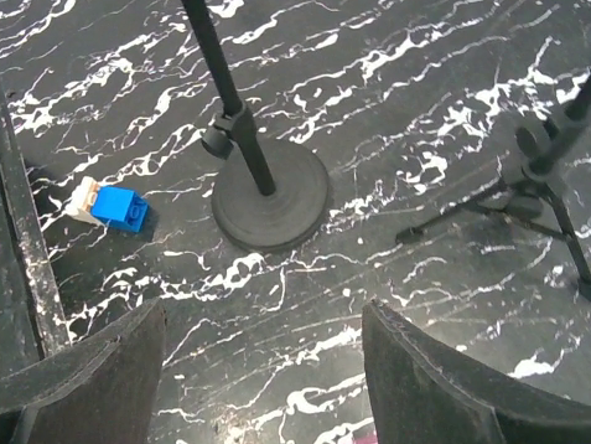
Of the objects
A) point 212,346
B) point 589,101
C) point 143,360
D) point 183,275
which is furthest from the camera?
point 183,275

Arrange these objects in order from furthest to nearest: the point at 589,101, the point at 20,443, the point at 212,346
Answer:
the point at 212,346, the point at 589,101, the point at 20,443

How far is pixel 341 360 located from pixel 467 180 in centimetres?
19.7

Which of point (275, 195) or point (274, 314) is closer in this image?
point (274, 314)

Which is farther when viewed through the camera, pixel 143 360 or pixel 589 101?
pixel 589 101

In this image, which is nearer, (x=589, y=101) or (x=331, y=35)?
(x=589, y=101)

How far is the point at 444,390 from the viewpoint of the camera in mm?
81

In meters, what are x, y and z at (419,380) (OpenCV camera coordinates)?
(0.024, 0.030, 0.093)

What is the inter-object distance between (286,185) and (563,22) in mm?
312

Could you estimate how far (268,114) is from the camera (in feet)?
1.666

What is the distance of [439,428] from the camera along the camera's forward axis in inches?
3.26

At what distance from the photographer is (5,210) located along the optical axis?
0.521m

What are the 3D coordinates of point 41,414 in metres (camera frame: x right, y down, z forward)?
(-0.036, 0.027, 0.065)

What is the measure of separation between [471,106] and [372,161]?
108 mm

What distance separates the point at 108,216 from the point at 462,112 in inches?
13.85

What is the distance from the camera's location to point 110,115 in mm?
541

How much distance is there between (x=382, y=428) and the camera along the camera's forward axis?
0.122 m

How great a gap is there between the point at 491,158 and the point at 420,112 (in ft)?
0.261

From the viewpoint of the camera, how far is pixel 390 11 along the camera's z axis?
0.531 meters

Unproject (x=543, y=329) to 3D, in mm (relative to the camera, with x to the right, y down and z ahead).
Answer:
(198, 86, 394)

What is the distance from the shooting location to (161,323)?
0.466 feet

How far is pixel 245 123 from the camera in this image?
34.4cm

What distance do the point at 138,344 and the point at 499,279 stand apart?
36.4 centimetres
